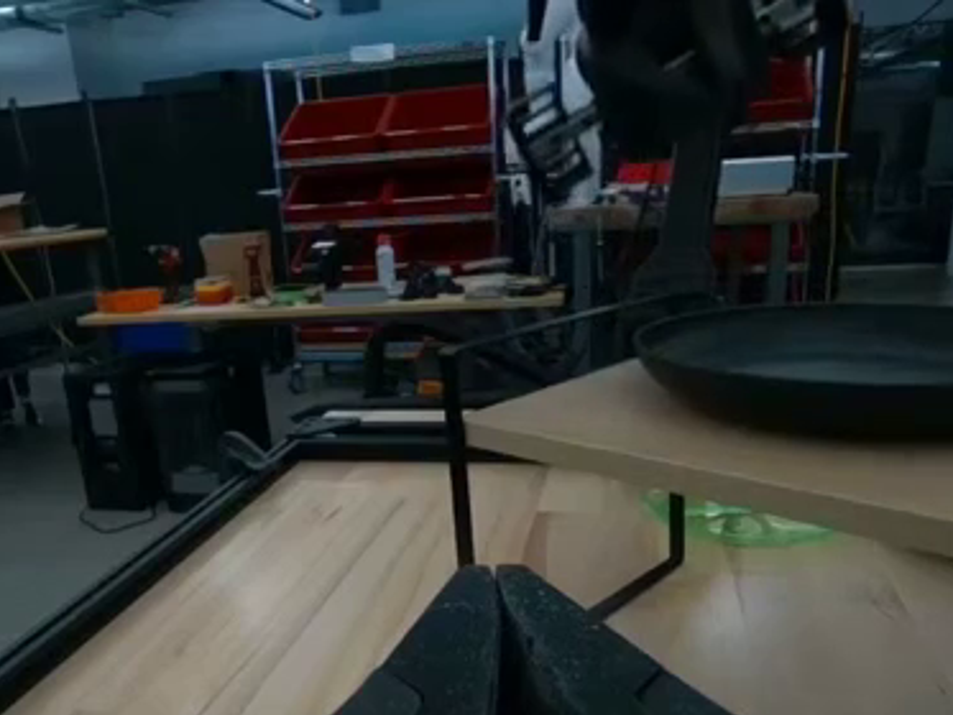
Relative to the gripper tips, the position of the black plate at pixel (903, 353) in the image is higher.
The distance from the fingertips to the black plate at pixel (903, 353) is 384 mm.
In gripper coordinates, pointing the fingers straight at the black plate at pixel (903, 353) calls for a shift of 225 mm to the right and 31 mm down.
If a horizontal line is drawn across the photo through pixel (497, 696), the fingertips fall above it.
